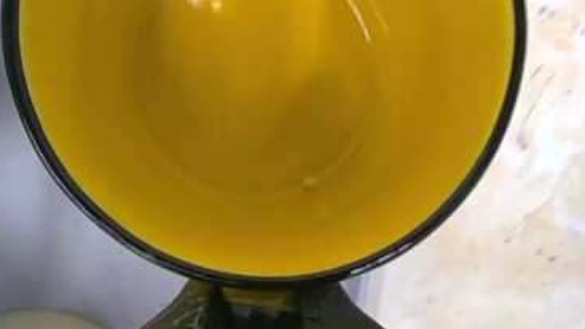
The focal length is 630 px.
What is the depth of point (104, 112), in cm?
12.5
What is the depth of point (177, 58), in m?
0.144
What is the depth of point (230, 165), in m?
0.145
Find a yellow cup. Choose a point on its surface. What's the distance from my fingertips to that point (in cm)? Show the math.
Where the fingertips would meet: at (271, 269), depth ≈ 14.9 cm
Yellow cup: at (263, 35), depth ≈ 14.4 cm
Ahead = object depth - fingertip depth = 14.4 - 14.9 = -0.5 cm
Right of the fingertips ≈ -0.2 cm
Down from the fingertips ≈ -5.4 cm
Distance = √(ahead² + right² + down²) = √((-0.5)² + (-0.2)² + (-5.4)²) = 5.4 cm
